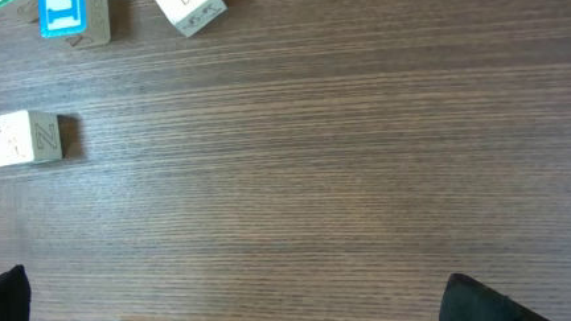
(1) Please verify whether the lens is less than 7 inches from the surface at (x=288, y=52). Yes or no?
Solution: No
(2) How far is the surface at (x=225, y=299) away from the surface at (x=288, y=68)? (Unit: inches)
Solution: 6 inches
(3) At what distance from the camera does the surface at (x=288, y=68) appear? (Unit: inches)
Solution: 10 inches
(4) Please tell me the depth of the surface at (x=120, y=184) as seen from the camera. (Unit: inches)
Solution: 10 inches
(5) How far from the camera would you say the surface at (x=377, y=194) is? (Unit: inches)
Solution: 10 inches
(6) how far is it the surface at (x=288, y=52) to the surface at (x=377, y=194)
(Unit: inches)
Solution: 4 inches
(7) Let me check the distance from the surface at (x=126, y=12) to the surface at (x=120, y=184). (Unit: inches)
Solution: 4 inches
